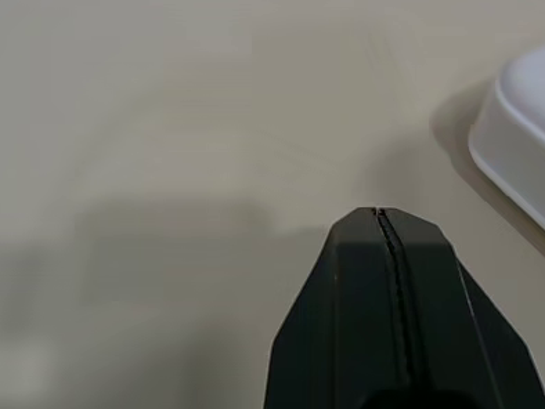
Depth reading at point x=497, y=337 in millimetres?
Answer:
61 millimetres
Can you tell me whether point x=386, y=347 or point x=38, y=304 is closer to the camera?
Answer:
point x=386, y=347
How far from the camera would you say point x=544, y=108 is in millimetres?
Answer:
120 millimetres
